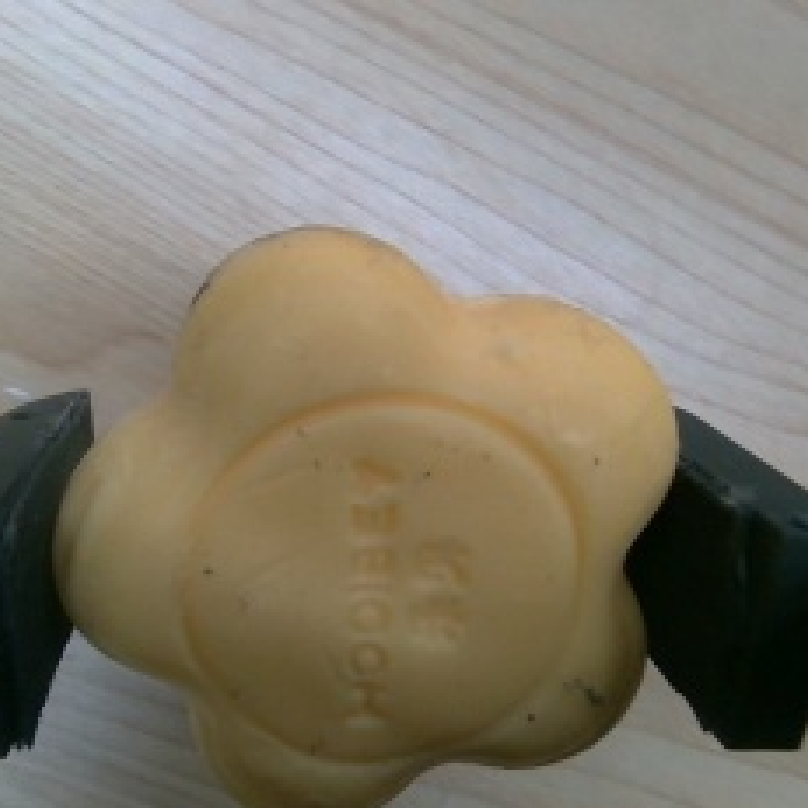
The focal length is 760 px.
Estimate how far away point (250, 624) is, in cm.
6.7
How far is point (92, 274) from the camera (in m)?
0.123
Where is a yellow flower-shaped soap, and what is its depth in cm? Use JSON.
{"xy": [351, 522], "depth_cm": 6.5}
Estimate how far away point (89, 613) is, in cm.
7.3
